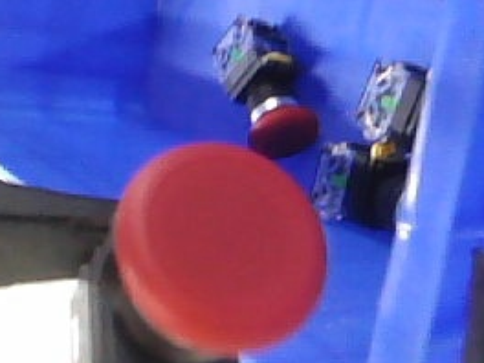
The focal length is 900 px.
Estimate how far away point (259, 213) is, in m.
0.164
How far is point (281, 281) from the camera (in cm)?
15.8
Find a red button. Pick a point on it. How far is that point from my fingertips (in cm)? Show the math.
Where the fingertips would meet: at (215, 340), depth ≈ 11.7 cm
Red button: at (217, 233), depth ≈ 16.0 cm
Forward = object depth - fingertip depth = 16.0 - 11.7 = 4.3 cm
Right of the fingertips ≈ 0.1 cm
Down from the fingertips ≈ -0.7 cm
Distance = sqrt(forward^2 + right^2 + down^2) = sqrt(4.3^2 + 0.1^2 + (-0.7)^2) = 4.4 cm
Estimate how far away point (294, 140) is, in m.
0.471
